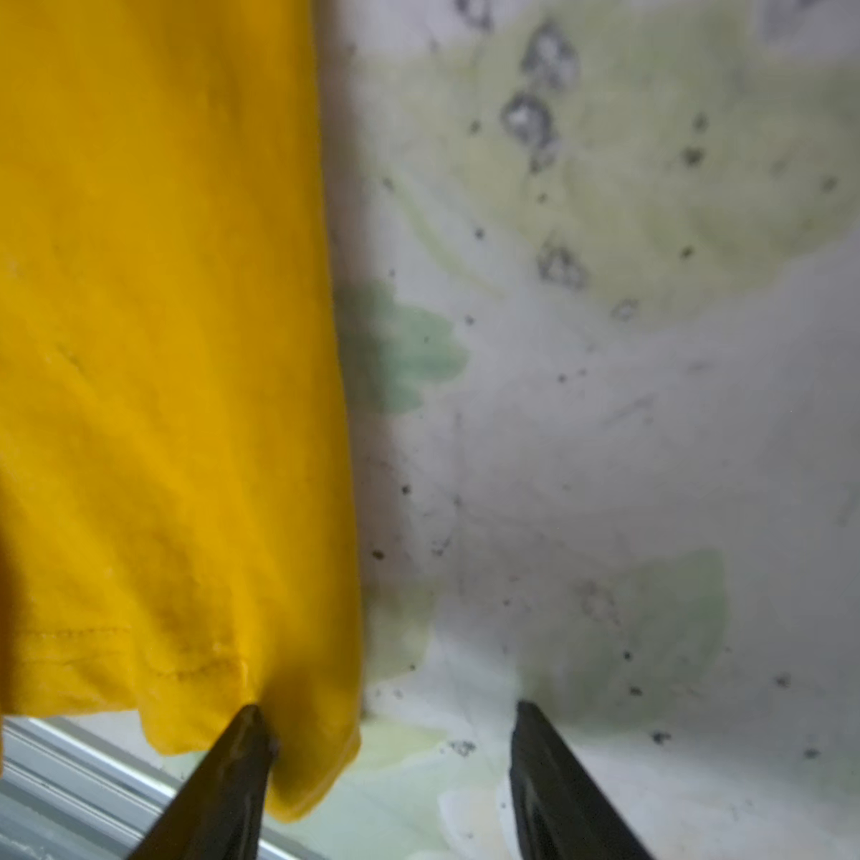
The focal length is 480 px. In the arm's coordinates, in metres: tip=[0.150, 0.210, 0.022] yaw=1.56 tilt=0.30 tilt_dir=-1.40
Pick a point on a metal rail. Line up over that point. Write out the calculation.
Metal rail: pixel (89, 772)
Where the gripper would land: (397, 678)
Gap right in the image: about -0.113 m
Gap up in the image: about -0.087 m
Image right, in the arm's axes = (cos(yaw), sin(yaw)) = (cos(1.56), sin(1.56)) = (0.011, 1.000)
Image up, in the arm's axes = (-sin(yaw), cos(yaw)) = (-1.000, 0.011)
Move = gap right * image right + gap up * image up = -0.113 * (0.011, 1.000) + (-0.087) * (-1.000, 0.011) = (0.086, -0.114) m
New position = tip + move = (0.150, 0.210) + (0.086, -0.114) = (0.236, 0.096) m
Distance to move = sqrt(0.086^2 + (-0.114)^2) = 0.143 m
Lined up to begin with (within 0.02 m)? 0.143 >= 0.02, so no
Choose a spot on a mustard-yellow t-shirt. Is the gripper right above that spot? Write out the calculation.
Mustard-yellow t-shirt: pixel (69, 356)
Where the gripper would land: (397, 678)
Gap right in the image: about -0.056 m
Gap up in the image: about 0.064 m
Image right, in the arm's axes = (cos(yaw), sin(yaw)) = (cos(1.56), sin(1.56)) = (0.011, 1.000)
Image up, in the arm's axes = (-sin(yaw), cos(yaw)) = (-1.000, 0.011)
Move = gap right * image right + gap up * image up = -0.056 * (0.011, 1.000) + 0.064 * (-1.000, 0.011) = (-0.065, -0.055) m
New position = tip + move = (0.150, 0.210) + (-0.065, -0.055) = (0.085, 0.155) m
Distance to move = sqrt((-0.065)^2 + (-0.055)^2) = 0.085 m
Lined up (within 0.02 m)? 0.085 >= 0.02, so no
